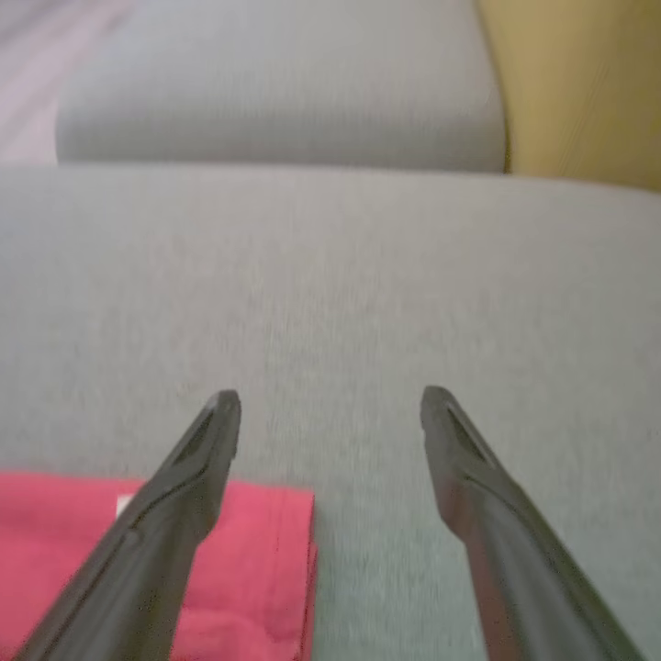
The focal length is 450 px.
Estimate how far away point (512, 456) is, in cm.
21.9
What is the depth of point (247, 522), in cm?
18.8
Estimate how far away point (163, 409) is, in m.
0.23
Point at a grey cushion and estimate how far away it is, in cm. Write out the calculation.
Position in the image: (268, 81)
Edge pixels: (74, 75), (496, 86)
Size in pixels = √((496 − 74)² + (86 − 75)²) = 422 px
True size ≈ 52.2 cm
Distance = focal length × true size / size in pixels = 450 × 52.2 / 422 = 55.7 cm
